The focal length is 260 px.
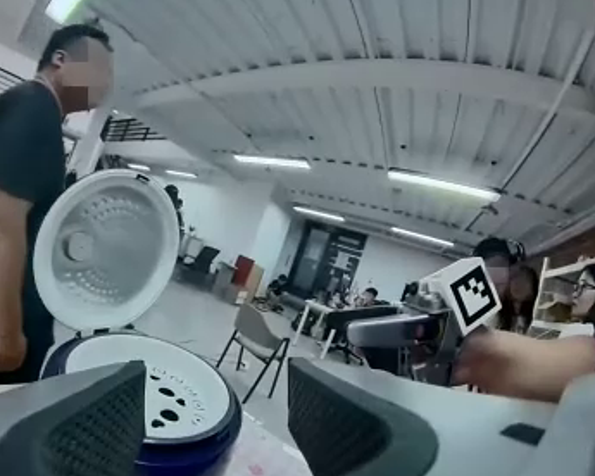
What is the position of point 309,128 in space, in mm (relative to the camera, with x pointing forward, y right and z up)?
(3008, 184, 1252)

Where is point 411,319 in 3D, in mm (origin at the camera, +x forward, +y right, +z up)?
(299, 130, -89)

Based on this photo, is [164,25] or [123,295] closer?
[123,295]

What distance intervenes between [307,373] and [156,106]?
3786 mm

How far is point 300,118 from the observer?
2834 millimetres

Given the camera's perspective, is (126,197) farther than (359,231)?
No

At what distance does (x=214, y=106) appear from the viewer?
8.975ft

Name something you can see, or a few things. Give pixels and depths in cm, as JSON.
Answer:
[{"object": "cooker", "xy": [161, 419], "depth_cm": 25.9}]

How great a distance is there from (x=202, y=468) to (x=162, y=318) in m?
2.812

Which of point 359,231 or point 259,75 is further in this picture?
point 359,231

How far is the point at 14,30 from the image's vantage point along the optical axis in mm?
1199

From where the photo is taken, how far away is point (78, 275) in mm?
284

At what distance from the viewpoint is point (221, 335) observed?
290.9 cm

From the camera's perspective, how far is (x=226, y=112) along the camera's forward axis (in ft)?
9.745

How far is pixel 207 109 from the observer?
2.900m

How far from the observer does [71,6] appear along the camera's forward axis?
972 millimetres

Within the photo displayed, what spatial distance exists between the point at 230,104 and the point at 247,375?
289.8cm

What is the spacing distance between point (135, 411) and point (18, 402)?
4.2cm
